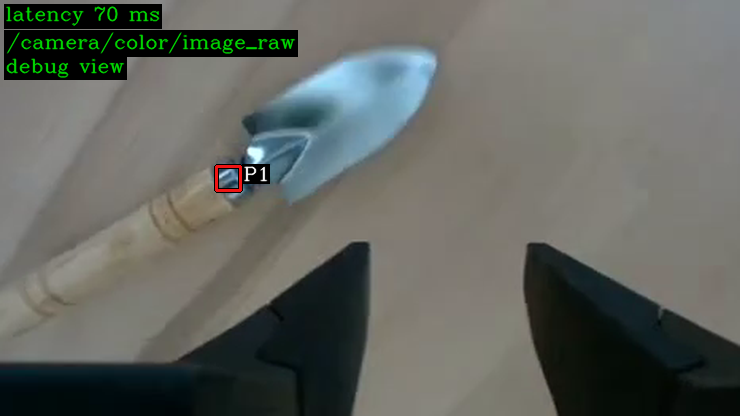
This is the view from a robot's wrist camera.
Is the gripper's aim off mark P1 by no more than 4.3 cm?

Nope

